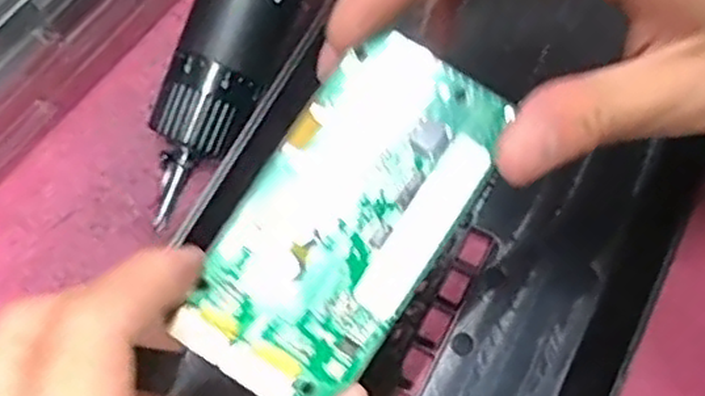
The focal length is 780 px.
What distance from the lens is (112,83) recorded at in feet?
1.00

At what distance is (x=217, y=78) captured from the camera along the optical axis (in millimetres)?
268

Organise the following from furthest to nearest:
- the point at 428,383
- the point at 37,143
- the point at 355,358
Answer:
1. the point at 37,143
2. the point at 428,383
3. the point at 355,358

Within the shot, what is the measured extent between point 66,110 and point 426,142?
16.1 cm

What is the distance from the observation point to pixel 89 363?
0.15 metres

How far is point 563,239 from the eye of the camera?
0.893 feet

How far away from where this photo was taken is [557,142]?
0.19 meters

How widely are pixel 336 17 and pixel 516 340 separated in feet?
0.41

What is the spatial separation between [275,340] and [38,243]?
0.12m

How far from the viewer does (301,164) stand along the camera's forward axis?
200 mm

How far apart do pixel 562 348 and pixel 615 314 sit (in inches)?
0.88

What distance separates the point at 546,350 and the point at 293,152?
0.12m

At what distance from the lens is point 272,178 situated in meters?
0.20

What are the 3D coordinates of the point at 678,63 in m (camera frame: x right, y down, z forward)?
(0.082, -0.034, 0.197)

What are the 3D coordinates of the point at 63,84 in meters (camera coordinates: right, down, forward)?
(-0.108, -0.042, 0.297)

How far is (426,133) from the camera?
19.9cm

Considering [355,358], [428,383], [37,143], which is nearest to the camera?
[355,358]

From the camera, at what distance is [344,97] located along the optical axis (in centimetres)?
20.3

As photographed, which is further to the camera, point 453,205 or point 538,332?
point 538,332

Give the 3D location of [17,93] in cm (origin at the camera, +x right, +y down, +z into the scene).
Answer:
(-12.0, -3.7, 28.6)

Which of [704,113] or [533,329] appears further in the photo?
[533,329]

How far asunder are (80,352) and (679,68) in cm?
15.6
